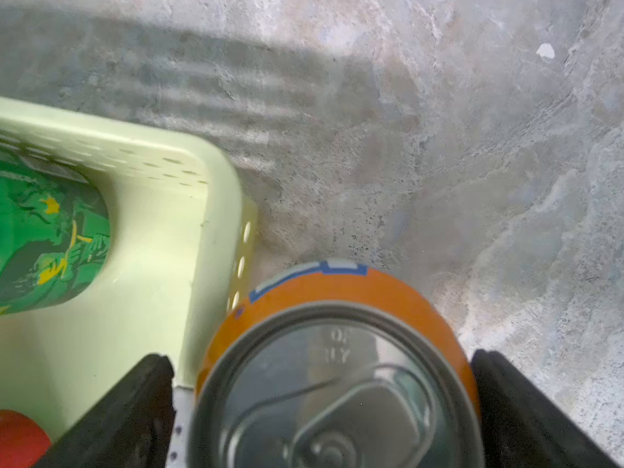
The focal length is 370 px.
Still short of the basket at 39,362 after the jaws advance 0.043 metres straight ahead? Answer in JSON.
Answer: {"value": true}
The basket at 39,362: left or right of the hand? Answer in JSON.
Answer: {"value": "left"}
